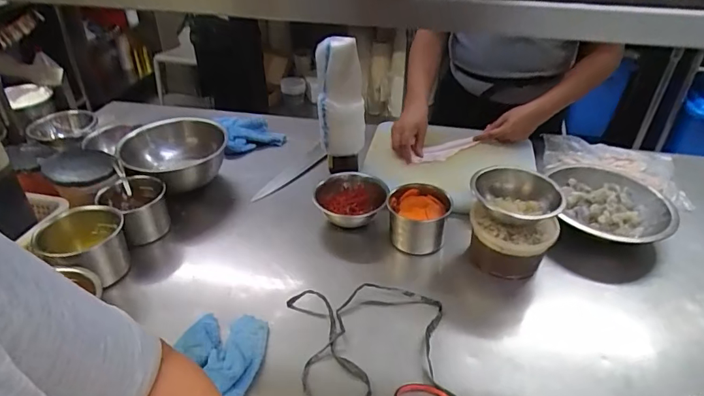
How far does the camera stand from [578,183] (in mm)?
1019

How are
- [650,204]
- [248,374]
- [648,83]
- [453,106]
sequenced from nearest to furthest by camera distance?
[248,374]
[650,204]
[453,106]
[648,83]

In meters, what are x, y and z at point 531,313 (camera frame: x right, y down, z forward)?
(0.295, 0.190, 0.750)

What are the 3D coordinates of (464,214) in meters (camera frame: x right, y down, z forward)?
(0.233, 0.033, 0.948)

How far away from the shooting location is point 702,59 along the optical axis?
2.097 meters

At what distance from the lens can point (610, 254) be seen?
84.9cm

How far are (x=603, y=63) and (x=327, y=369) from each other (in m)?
1.046

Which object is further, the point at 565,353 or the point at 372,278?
the point at 372,278

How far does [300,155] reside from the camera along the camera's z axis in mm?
1206

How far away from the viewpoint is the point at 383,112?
2815 mm

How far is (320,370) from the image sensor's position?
0.657m

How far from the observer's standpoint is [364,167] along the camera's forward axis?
1.108m

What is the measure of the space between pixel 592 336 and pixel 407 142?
55.2 cm

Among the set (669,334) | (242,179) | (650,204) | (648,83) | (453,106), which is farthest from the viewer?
(648,83)

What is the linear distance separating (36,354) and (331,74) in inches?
30.85

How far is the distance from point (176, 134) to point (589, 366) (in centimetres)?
95.3

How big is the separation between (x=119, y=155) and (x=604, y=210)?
3.375ft

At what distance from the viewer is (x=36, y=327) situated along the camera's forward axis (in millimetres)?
233

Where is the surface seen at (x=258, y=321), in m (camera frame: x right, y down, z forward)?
(-0.147, 0.194, 0.720)

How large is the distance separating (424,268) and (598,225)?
0.369 meters

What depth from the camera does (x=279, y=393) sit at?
0.628 metres

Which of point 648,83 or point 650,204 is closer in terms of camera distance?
point 650,204

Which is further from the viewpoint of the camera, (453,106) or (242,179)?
(453,106)
